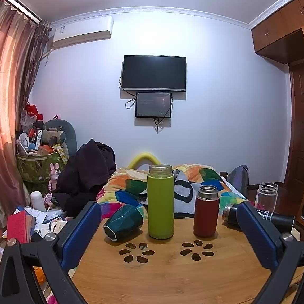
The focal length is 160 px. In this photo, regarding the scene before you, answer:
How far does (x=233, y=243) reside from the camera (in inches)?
12.36

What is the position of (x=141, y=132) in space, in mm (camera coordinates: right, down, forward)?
(-120, -236, 1905)

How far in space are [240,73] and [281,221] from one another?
212.2 centimetres

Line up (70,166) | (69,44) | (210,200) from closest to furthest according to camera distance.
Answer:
(210,200)
(70,166)
(69,44)

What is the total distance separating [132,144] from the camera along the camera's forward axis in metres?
1.931

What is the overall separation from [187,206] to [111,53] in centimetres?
194.3

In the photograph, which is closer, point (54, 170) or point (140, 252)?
point (140, 252)

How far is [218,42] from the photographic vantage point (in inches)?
66.72

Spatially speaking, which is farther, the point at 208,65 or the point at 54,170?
the point at 208,65

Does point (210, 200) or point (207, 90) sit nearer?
point (210, 200)

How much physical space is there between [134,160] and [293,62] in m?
2.859

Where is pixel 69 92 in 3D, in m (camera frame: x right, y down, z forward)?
(-1.068, -0.749, 1.798)

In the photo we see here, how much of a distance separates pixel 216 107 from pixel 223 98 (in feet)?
0.531

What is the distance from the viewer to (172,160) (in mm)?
1972

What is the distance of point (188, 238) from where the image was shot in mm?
361

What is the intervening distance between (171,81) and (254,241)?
1.890m

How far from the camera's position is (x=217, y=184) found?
3.076 ft

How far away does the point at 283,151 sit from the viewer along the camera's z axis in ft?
6.473

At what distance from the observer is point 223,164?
6.518ft

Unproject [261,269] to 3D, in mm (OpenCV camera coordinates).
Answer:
(208, 235, 202)

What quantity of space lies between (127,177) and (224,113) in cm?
152.3

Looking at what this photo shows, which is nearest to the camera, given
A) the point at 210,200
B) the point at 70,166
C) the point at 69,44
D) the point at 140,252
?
the point at 140,252

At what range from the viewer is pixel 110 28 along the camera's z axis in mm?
1572
